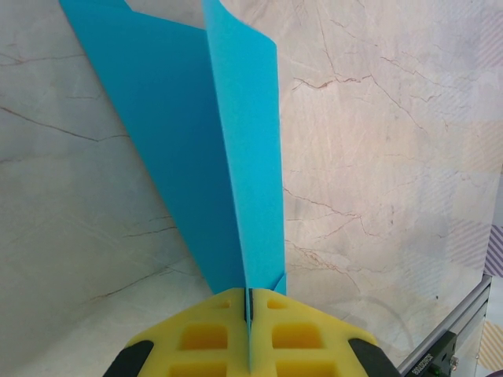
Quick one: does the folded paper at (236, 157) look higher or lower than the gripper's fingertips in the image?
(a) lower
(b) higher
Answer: (b)
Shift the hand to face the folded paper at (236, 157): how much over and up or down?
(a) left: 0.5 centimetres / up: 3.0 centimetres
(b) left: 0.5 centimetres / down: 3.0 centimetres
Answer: (a)
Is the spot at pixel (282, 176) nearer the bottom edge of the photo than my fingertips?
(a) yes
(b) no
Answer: (b)
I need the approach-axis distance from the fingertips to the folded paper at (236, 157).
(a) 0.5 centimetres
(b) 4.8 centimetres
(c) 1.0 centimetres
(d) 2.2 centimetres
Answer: (b)
